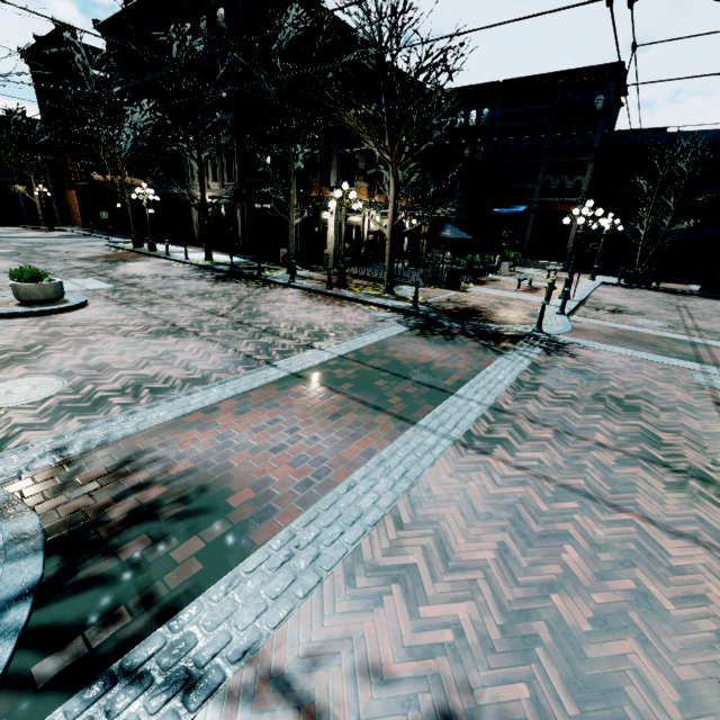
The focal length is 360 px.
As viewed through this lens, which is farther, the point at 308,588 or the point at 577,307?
the point at 577,307

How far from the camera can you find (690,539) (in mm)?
3438

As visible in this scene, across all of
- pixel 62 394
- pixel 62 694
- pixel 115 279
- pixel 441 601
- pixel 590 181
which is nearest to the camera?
pixel 62 694

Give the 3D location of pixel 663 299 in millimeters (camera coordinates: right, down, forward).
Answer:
(14344, -2847, 17031)

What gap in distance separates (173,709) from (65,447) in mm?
3285

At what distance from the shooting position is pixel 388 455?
14.3ft

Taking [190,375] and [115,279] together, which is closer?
[190,375]

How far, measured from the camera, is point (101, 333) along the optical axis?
7.84 m

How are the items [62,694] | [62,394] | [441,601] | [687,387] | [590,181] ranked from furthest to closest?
[590,181] > [687,387] > [62,394] > [441,601] > [62,694]

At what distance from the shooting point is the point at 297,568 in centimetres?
289

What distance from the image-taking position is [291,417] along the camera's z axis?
5035mm

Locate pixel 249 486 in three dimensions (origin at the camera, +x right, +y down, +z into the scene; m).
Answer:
(-1.15, 1.31, 3.72)

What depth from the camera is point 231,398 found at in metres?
5.44

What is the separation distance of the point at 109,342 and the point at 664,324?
52.5ft

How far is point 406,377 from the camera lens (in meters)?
6.60

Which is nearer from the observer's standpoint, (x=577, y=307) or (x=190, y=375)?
(x=190, y=375)

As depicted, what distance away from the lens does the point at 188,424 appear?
4.72m

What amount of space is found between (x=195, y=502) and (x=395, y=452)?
2249mm

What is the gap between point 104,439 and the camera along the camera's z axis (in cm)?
432

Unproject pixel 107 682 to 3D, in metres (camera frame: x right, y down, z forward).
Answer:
(-1.49, 1.91, 2.13)

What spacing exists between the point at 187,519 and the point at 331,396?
9.23ft

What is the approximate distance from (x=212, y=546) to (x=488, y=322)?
969 centimetres

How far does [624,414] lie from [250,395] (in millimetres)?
5962
